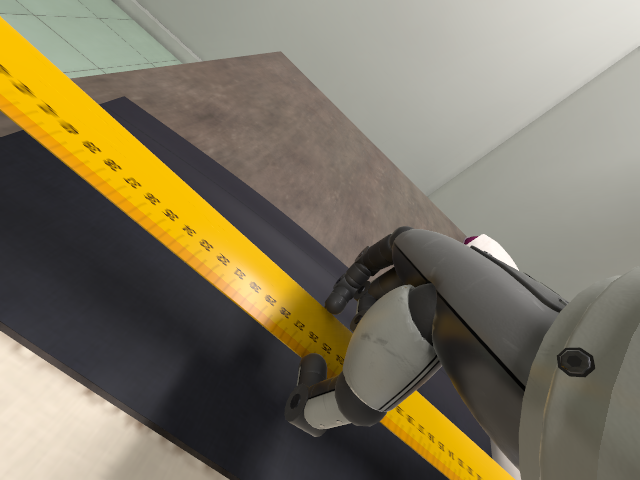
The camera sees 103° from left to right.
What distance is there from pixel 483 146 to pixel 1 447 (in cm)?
175.5

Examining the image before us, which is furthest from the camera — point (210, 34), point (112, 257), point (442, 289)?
point (210, 34)

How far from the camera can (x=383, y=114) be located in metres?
1.45

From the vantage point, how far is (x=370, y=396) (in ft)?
0.25

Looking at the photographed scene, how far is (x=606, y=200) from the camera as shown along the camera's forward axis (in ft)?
2.42

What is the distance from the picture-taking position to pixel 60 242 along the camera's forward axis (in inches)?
5.38

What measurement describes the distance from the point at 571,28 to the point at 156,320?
171.9 cm

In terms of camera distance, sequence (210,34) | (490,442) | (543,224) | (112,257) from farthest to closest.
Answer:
1. (210,34)
2. (543,224)
3. (490,442)
4. (112,257)

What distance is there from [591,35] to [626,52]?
0.527 feet

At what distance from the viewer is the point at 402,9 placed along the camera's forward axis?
1168 millimetres

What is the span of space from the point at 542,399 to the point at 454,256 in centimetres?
4.4

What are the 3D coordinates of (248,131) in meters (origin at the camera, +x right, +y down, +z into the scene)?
(-0.081, -0.123, 0.292)

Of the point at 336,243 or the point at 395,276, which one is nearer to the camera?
the point at 395,276

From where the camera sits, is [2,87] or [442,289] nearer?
[442,289]

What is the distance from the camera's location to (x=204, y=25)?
4.697 feet

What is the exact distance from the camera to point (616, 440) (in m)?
0.03

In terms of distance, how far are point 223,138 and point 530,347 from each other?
0.28 meters

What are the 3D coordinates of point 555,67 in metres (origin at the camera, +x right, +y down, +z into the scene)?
(1.046, -0.766, 1.141)

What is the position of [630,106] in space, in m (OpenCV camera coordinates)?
(1.064, -0.457, 0.880)

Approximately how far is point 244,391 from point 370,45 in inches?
61.91

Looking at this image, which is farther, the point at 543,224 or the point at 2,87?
the point at 543,224

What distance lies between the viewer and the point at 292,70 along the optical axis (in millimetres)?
471

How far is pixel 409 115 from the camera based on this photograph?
1.41m
